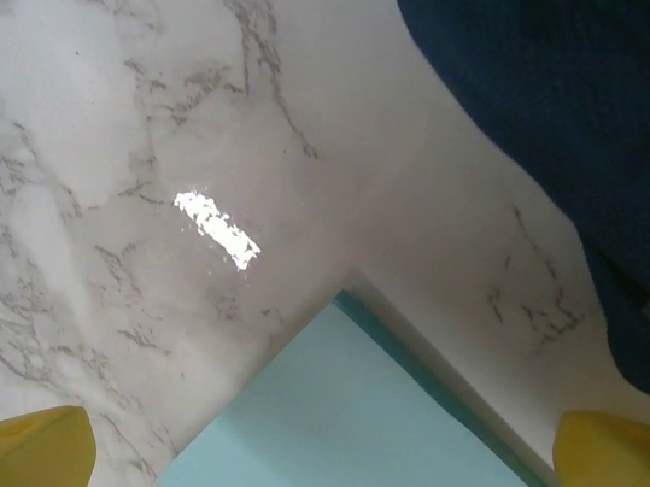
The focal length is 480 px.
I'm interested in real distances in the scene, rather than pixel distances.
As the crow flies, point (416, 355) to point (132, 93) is 8.9 centimetres.
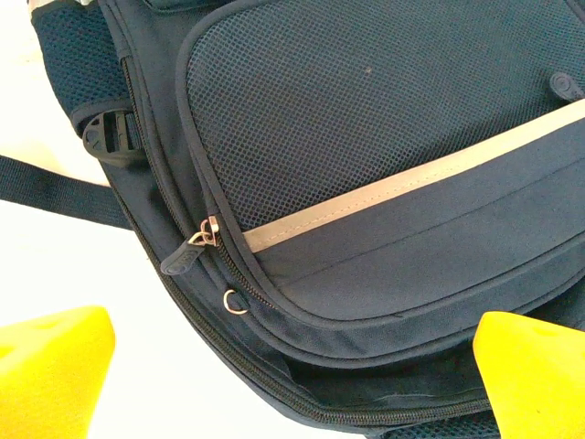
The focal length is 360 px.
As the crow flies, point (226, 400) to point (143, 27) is 21.2 centimetres.
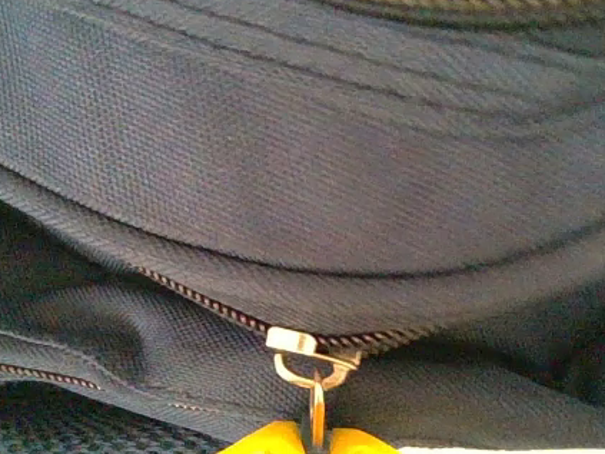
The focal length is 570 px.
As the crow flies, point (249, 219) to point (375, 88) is 2.5 centimetres.
